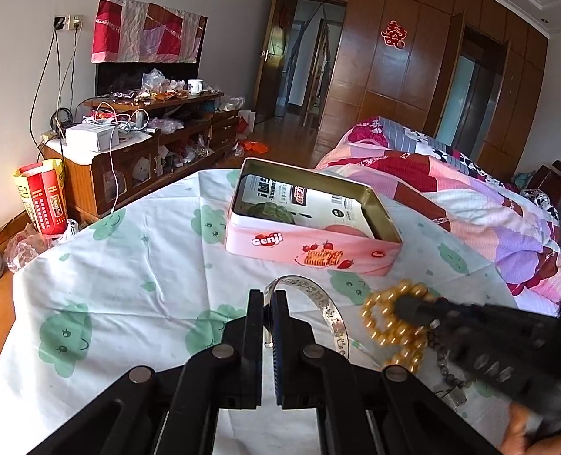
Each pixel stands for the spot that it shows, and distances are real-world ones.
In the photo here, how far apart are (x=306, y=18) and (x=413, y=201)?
3.959 meters

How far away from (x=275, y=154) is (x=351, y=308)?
2.319 m

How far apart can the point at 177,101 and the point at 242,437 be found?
4.640 ft

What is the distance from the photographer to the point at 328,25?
3.098m

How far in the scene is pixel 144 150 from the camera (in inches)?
44.82

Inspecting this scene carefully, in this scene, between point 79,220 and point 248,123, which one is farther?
point 248,123

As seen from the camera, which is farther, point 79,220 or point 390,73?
point 390,73

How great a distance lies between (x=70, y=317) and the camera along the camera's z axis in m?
0.149

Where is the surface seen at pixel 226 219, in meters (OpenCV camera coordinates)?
(-0.066, -0.009, 0.320)

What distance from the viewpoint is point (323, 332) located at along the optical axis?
0.709ft

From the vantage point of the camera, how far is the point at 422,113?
2.533 metres

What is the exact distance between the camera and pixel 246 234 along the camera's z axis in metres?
0.261

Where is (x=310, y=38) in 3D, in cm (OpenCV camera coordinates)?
(51.1, -292.6, 337.1)

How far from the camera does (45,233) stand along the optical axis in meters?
0.868

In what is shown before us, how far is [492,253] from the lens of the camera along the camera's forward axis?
547mm

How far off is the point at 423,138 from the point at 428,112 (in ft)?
4.507

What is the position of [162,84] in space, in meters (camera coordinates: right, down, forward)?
(-0.614, -0.763, 1.176)

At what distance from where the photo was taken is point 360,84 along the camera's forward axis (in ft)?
8.592

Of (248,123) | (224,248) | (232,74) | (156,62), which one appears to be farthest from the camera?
(248,123)

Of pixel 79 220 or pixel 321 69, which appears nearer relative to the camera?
pixel 79 220

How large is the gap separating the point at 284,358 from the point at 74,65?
4.986 feet

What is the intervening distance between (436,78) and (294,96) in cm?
248.4

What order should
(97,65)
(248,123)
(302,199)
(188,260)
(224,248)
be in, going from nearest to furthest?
(188,260)
(224,248)
(302,199)
(97,65)
(248,123)
